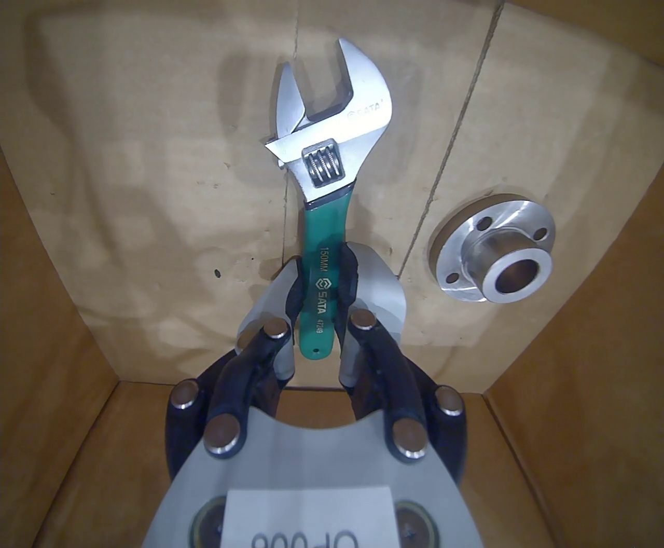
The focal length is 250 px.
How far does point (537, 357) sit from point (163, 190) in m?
0.241

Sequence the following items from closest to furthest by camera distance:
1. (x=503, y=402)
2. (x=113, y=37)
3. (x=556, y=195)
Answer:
(x=113, y=37) → (x=556, y=195) → (x=503, y=402)

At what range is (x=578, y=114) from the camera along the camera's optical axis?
89mm

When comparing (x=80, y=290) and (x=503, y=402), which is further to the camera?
(x=503, y=402)

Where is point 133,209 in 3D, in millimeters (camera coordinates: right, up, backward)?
(-84, 24, -109)

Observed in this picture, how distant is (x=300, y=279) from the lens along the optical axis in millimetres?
111

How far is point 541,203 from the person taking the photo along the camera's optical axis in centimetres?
10.9

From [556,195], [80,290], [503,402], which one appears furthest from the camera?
[503,402]

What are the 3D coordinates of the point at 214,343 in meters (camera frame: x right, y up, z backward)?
(-0.068, -0.051, -0.156)

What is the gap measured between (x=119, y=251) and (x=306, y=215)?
0.312 feet

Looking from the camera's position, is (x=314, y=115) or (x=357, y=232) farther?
(x=357, y=232)

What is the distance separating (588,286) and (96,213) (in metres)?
0.262

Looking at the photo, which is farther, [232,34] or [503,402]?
[503,402]

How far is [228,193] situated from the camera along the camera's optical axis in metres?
0.107

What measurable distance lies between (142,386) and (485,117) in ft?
0.861

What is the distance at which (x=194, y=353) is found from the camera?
15.9 cm

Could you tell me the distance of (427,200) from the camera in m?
0.109

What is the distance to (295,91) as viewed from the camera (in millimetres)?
84

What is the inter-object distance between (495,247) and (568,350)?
4.01 inches

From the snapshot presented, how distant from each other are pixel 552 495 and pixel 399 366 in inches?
6.93

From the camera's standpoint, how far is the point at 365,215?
0.114m

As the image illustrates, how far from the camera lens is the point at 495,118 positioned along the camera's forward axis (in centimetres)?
8.9

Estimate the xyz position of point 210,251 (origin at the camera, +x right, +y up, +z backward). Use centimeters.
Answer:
(-5.5, 0.6, -12.2)
